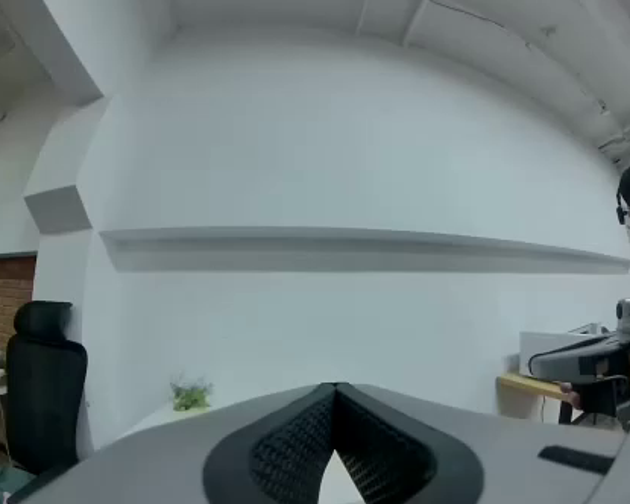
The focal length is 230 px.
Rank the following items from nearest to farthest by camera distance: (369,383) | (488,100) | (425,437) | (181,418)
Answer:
(425,437) < (181,418) < (369,383) < (488,100)

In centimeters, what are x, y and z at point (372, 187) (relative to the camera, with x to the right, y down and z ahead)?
(25.0, -28.6, 97.1)

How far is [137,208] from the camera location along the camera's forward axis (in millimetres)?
875

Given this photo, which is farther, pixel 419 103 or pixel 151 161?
pixel 419 103

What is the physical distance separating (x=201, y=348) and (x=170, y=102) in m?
1.278

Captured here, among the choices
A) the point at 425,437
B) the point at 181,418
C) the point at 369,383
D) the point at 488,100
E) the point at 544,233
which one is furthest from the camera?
the point at 488,100

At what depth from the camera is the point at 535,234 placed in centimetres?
102.1

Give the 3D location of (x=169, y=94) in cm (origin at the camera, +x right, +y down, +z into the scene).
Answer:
(-82.5, -89.1, 105.4)

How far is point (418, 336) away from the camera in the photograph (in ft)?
3.264

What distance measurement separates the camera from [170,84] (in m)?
1.078

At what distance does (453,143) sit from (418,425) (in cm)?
143.2

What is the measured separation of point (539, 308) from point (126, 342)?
7.842 ft

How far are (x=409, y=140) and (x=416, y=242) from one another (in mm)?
528

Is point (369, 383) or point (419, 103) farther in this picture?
point (419, 103)

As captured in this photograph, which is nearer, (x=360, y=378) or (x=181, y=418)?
(x=181, y=418)

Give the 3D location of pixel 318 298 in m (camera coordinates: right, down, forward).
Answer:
(0.012, 0.207, 1.006)

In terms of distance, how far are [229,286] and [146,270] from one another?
43.3 cm

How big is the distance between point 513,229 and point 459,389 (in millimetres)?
918

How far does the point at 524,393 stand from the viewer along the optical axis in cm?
93.9

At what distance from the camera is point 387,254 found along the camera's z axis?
1089 millimetres

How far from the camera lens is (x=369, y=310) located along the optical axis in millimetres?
1010

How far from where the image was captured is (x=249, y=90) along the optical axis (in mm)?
1082

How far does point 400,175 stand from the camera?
1.000 meters
